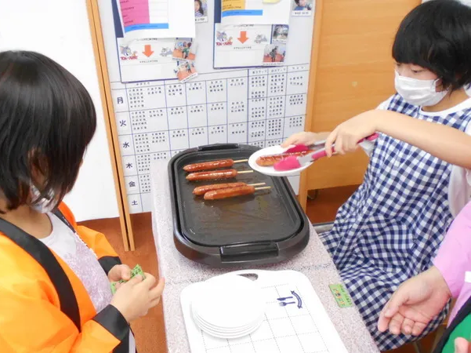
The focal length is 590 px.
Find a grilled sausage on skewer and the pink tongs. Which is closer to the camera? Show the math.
Grilled sausage on skewer: at (220, 186), depth ~ 162.0 cm
Pink tongs: at (308, 157), depth ~ 147.0 cm
Compare the depths: 147.0 < 162.0
Closer to the camera: pink tongs
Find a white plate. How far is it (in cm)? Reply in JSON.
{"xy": [229, 303], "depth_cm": 126.2}
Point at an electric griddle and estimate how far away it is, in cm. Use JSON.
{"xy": [234, 216], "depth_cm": 152.1}
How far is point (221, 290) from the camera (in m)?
1.284
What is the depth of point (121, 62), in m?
2.125
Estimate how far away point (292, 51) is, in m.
2.229
